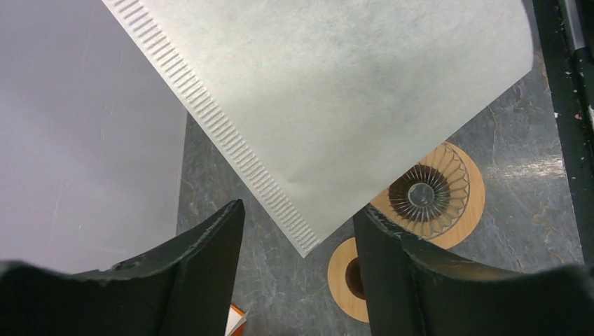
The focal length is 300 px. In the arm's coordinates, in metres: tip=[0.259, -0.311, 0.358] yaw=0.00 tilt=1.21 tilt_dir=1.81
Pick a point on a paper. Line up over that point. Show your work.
Paper: pixel (345, 82)
Spot straight below the gripper: (426, 233)
Error right in the picture ≈ 0.045 m (measured parallel to the ground, though from here the point appears left of the landing spot)
Error up in the picture ≈ 0.034 m
Picture right, in the arm's axes = (cos(yaw), sin(yaw)) = (cos(0.00), sin(0.00)) = (1.000, 0.000)
Picture up, in the arm's axes = (-sin(yaw), cos(yaw)) = (0.000, 1.000)
Move = error right * picture right + error up * picture up = 0.045 * (1.000, 0.000) + 0.034 * (0.000, 1.000) = (0.045, 0.034) m
Target = tip + move = (0.259, -0.311) + (0.045, 0.034) = (0.304, -0.277) m
Length of the move = sqrt(0.045^2 + 0.034^2) = 0.056 m
Lined up before the move (within 0.02 m)? 0.056 >= 0.02, so no
